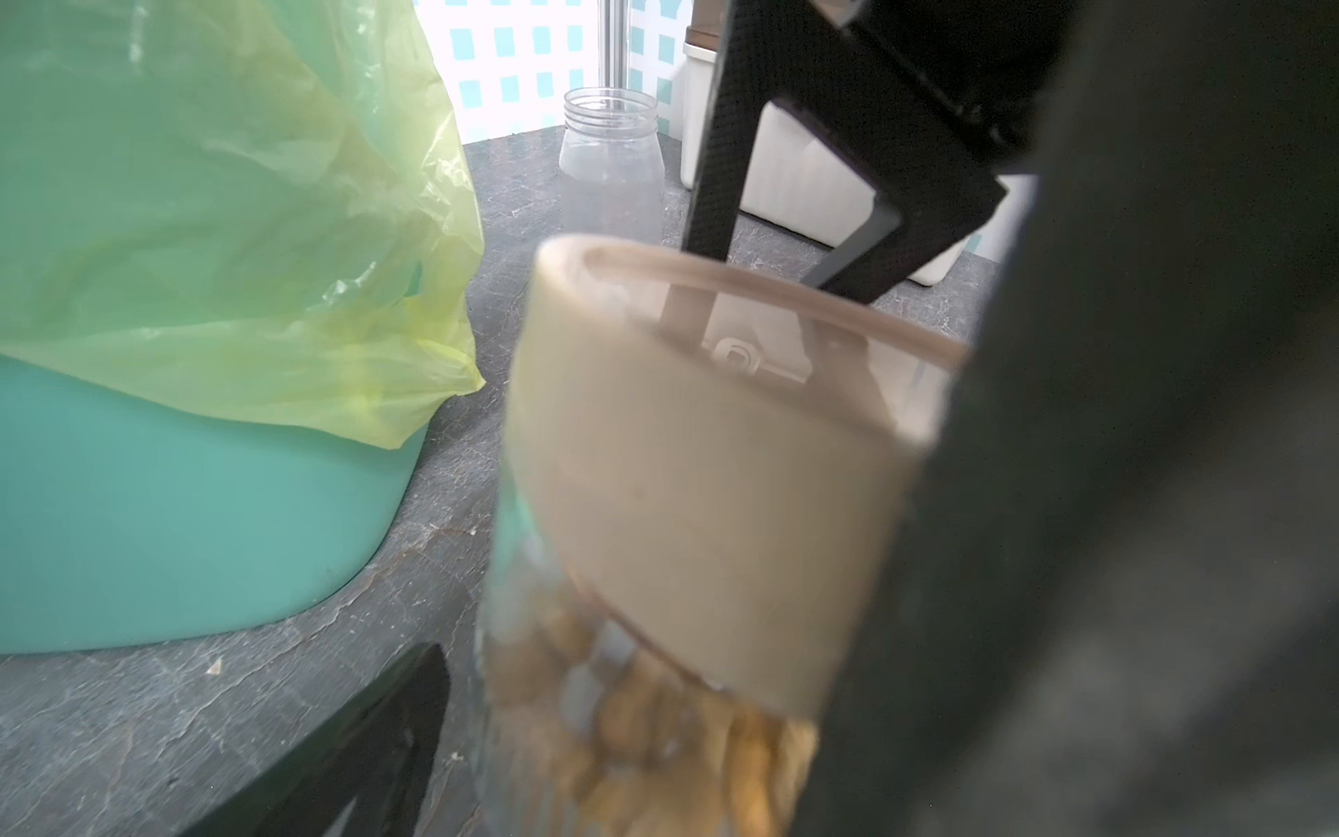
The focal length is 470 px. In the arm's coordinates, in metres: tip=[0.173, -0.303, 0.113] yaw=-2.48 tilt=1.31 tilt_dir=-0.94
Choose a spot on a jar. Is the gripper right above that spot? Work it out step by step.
Jar: pixel (611, 164)
Where the gripper would land: (643, 792)
Error right in the image ≈ -0.042 m
Error up in the image ≈ 0.285 m
Image right, in the arm's axes = (cos(yaw), sin(yaw)) = (cos(-2.48), sin(-2.48)) = (-0.789, -0.614)
Image up, in the arm's axes = (-sin(yaw), cos(yaw)) = (0.614, -0.789)
Move = error right × image right + error up × image up = -0.042 × (-0.789, -0.614) + 0.285 × (0.614, -0.789) = (0.208, -0.199) m
Target = tip + move = (0.173, -0.303) + (0.208, -0.199) = (0.381, -0.502) m
Distance to move = √(0.208² + (-0.199)²) = 0.288 m
Lined up (within 0.02 m)? 0.288 ≥ 0.02, so no
